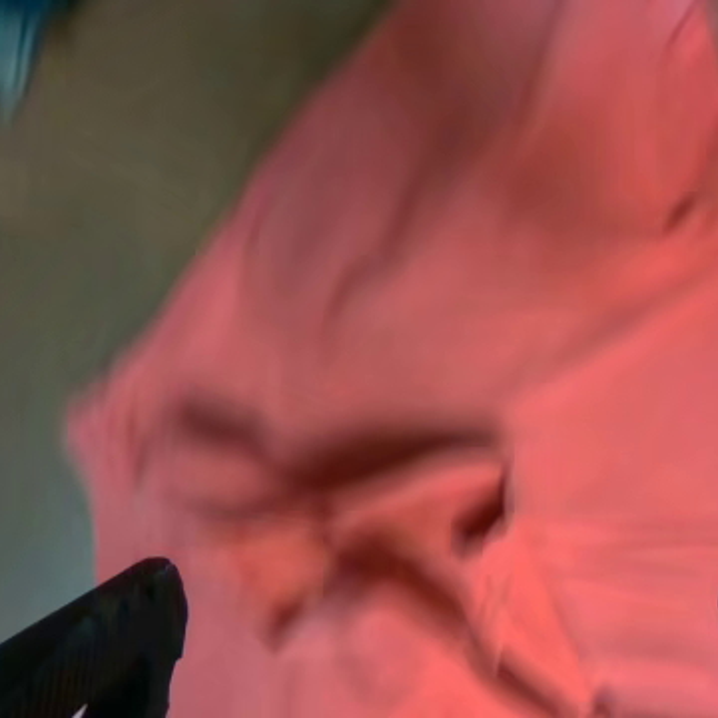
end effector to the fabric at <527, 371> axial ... 188 millimetres.
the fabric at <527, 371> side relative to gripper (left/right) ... Right.
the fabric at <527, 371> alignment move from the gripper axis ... Right 33 millimetres; down 61 millimetres.
